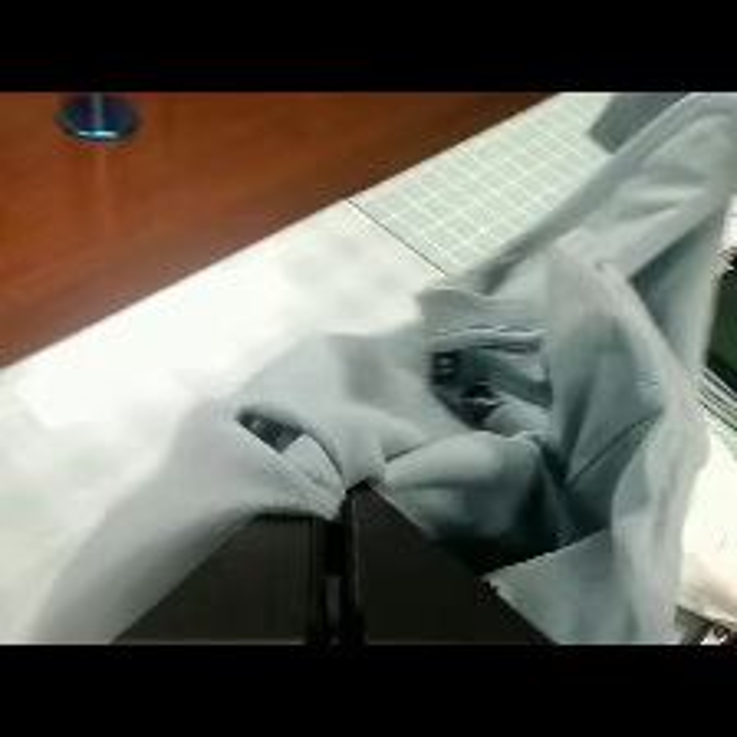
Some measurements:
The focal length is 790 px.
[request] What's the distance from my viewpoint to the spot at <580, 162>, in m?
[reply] It's about 1.329 metres away.
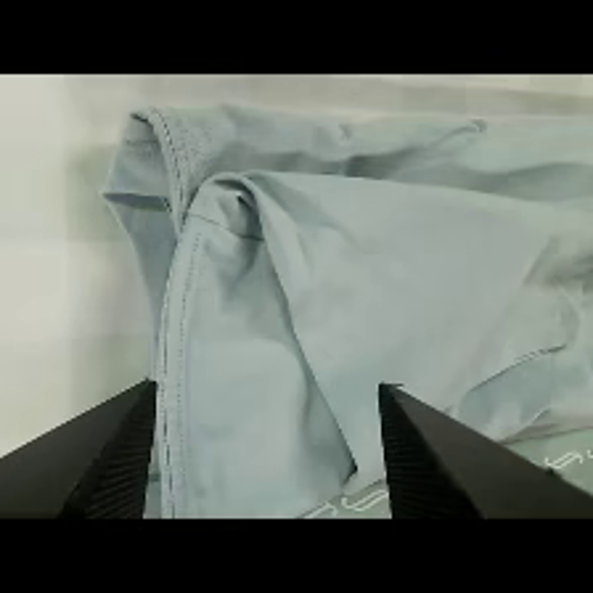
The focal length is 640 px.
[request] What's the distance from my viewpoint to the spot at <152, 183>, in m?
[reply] It's about 0.259 metres away.
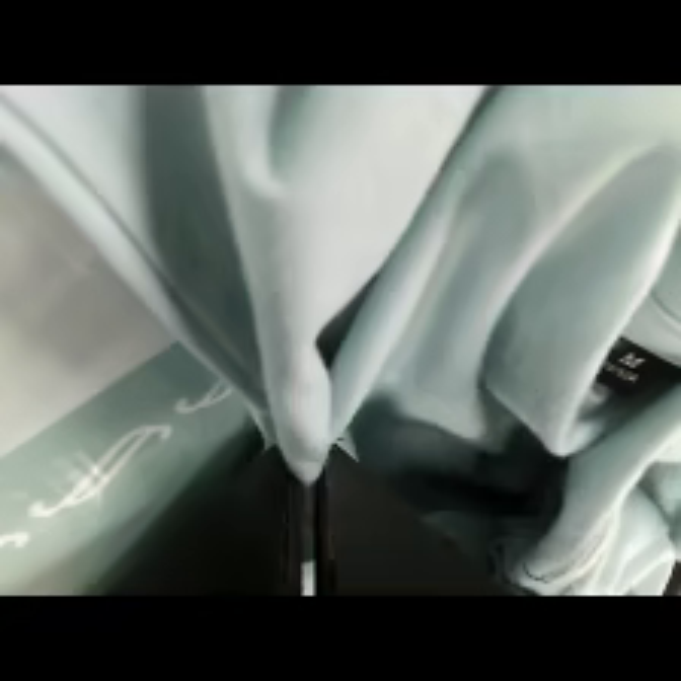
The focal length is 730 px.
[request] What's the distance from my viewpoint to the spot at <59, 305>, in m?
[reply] It's about 0.121 metres away.
